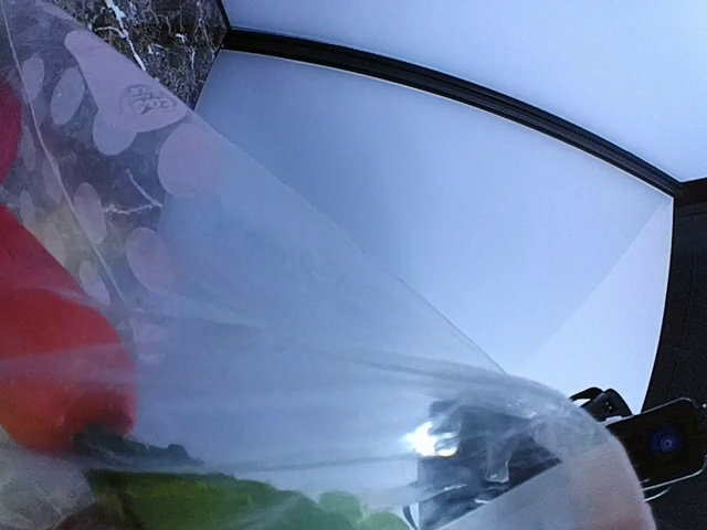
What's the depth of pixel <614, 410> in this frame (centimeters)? 19.8 cm
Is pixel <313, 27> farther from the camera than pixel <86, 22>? yes
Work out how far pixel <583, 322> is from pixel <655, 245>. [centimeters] 25.2 cm
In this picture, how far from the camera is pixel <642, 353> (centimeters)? 58.5 cm
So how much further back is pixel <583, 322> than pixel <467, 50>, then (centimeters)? 10.4 cm
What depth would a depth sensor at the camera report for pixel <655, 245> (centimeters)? 59.6 cm
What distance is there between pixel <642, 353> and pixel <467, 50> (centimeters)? 65.7 cm
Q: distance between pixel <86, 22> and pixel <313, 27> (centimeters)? 37.7 cm
